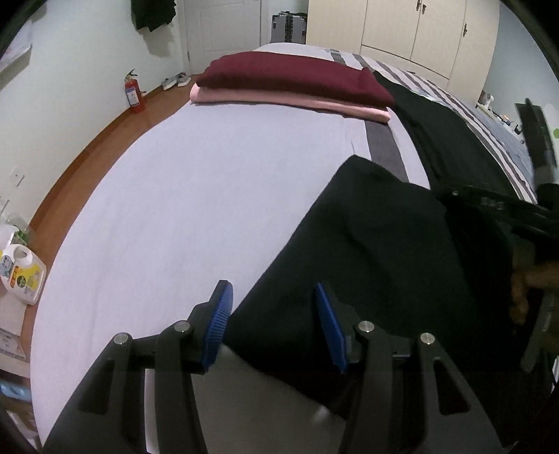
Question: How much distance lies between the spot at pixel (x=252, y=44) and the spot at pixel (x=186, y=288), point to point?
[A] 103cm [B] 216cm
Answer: B

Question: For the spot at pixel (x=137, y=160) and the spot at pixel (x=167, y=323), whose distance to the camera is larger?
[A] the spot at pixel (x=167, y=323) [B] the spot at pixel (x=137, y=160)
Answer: B

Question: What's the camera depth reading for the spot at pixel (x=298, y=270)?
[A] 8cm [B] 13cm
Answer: B

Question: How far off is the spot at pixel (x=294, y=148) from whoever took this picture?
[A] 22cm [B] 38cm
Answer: A

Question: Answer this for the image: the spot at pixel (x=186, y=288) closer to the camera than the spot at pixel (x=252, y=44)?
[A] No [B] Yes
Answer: B

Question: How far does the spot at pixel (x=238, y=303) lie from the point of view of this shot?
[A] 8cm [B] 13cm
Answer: B

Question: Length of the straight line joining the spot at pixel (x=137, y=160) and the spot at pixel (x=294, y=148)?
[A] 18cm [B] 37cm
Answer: A

